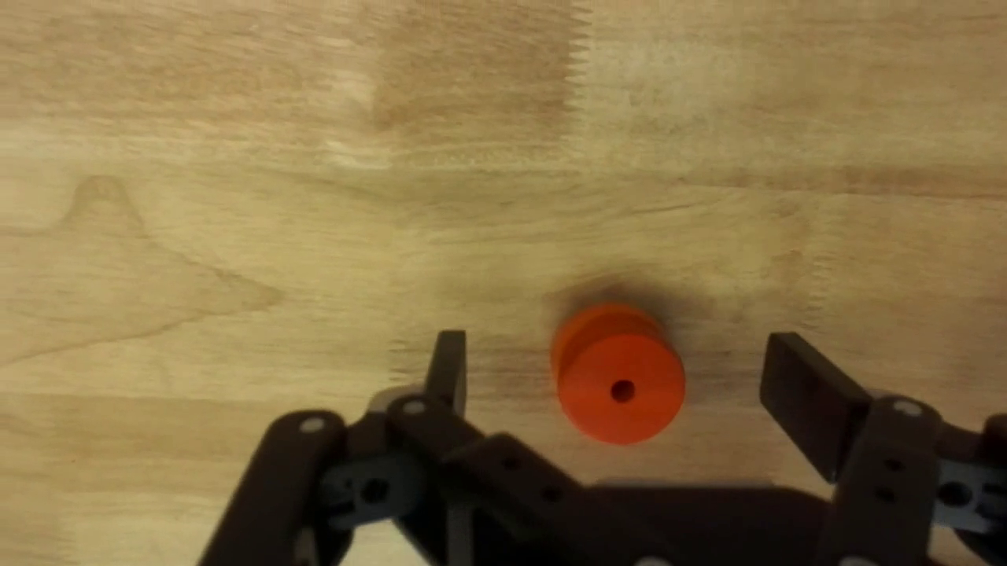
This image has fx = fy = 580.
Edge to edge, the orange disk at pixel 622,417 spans 35mm.
